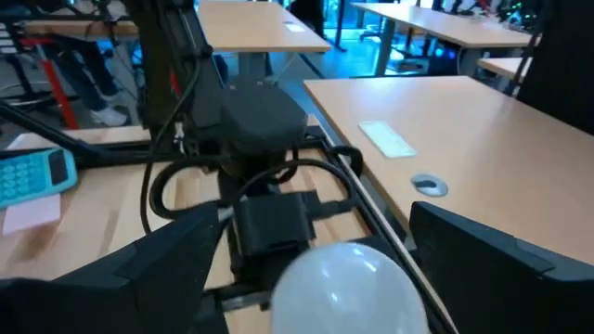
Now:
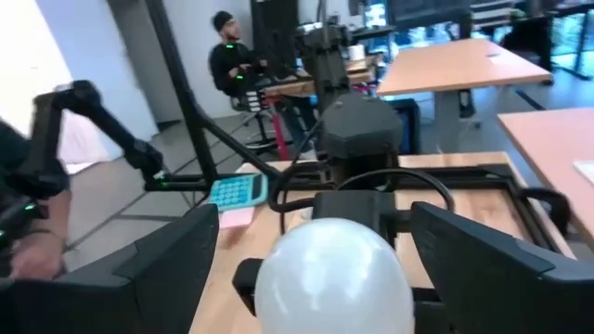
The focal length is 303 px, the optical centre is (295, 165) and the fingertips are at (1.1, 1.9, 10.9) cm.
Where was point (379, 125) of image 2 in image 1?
[289, 120]
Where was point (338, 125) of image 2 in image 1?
[245, 117]
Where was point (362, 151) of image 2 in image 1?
[276, 147]
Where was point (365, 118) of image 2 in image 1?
[273, 110]
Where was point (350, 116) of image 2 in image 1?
[255, 106]
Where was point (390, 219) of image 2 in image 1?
[312, 214]
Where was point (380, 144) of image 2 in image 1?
[292, 139]
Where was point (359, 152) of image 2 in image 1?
[273, 149]
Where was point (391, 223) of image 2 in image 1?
[310, 217]
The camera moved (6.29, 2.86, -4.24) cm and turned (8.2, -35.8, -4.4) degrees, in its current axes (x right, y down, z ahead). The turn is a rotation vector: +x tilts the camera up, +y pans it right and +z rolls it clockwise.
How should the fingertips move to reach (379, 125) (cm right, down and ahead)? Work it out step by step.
In image 1: (289, 120)
Lens distortion: small
Without the rotation = (289, 120) rotated by (-8.2, 35.8, 4.4) degrees = (506, 168)
Disparity in x = 506 − 379 = 127 px
Pixels from centre = 506 − 295 = 211 px
Depth = (focal length × move right − pixels from centre × move ahead) ÷ disparity = (303 × 6.29 − 211 × (-4.24)) ÷ 127 = (1905.87 − (-894.64)) ÷ 127 = 2800.51 ÷ 127 = 22.1 cm
Right of the camera = (x − centre x) × depth ÷ focal length = (379 − 295) × 22.1 ÷ 303 = 6.1 cm
Down from the camera = (y − centre y) × depth ÷ focal length = (125 − 165) × 22.1 ÷ 303 = -2.9 cm
From the fingertips = (right, down, depth) − fingertips = (6.1, -2.9, 22.1) − (1.1, 1.9, 10.9) = (5.0, -4.8, 11.2) cm
Between the fingers? no
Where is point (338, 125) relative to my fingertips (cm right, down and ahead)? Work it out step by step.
In image 1: (245, 117)
Lens distortion: small
Without the rotation = (245, 117) rotated by (-8.2, 35.8, 4.4) degrees = (448, 164)
Disparity in x = 448 − 338 = 110 px
Pixels from centre = 448 − 295 = 153 px
Depth = (focal length × move right − pixels from centre × move ahead) ÷ disparity = (303 × 6.29 − 153 × (-4.24)) ÷ 110 = (1905.87 − (-648.72)) ÷ 110 = 2554.59 ÷ 110 = 23.2 cm
Right of the camera = (x − centre x) × depth ÷ focal length = (338 − 295) × 23.2 ÷ 303 = 3.3 cm
Down from the camera = (y − centre y) × depth ÷ focal length = (125 − 165) × 23.2 ÷ 303 = -3.1 cm
From the fingertips = (right, down, depth) − fingertips = (3.3, -3.1, 23.2) − (1.1, 1.9, 10.9) = (2.2, -5.0, 12.3) cm
Between the fingers? no
